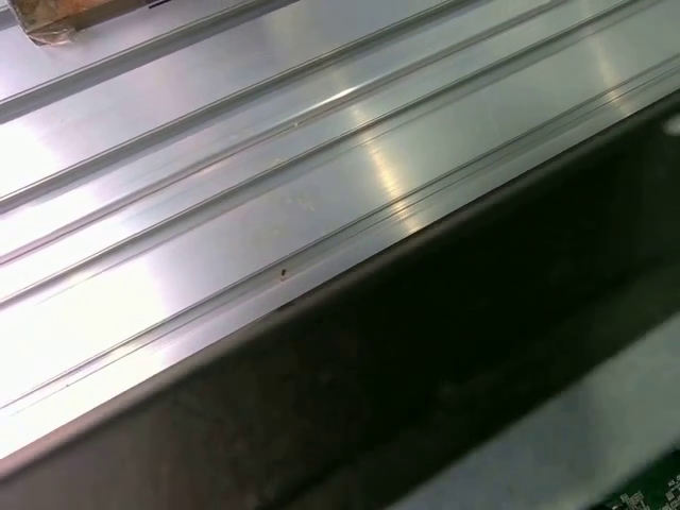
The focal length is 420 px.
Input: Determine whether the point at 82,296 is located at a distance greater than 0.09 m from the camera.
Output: Yes
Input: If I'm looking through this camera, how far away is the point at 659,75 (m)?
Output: 0.226
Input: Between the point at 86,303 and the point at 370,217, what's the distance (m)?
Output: 0.132
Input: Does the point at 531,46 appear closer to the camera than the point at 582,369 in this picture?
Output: No
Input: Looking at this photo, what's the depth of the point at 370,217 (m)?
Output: 0.202
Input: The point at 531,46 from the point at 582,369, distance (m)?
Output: 0.165
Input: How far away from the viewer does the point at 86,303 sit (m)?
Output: 0.182
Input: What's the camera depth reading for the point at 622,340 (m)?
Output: 0.191
